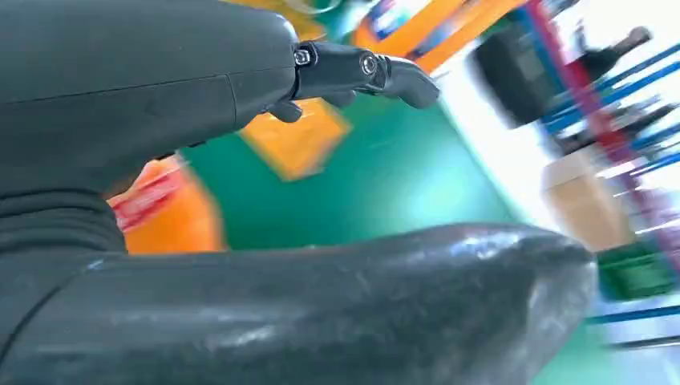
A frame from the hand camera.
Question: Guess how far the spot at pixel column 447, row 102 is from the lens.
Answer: 26.9 inches.

